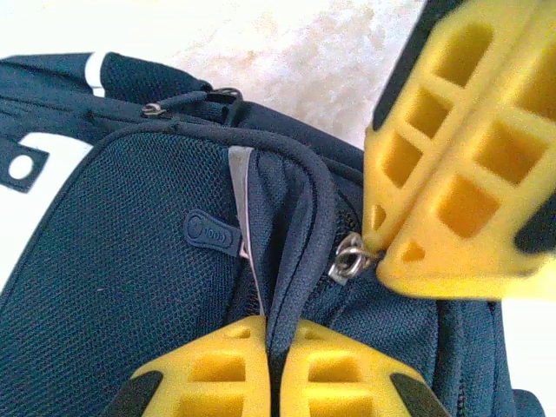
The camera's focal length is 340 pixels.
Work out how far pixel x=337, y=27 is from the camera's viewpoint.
31.6 centimeters
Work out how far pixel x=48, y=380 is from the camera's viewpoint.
12.8 centimeters
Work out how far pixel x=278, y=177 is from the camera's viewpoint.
10.6 centimeters
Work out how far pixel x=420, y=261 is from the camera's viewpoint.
7.2 centimeters
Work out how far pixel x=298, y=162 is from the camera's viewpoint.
10.0 centimeters
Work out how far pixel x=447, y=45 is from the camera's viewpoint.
6.8 centimeters
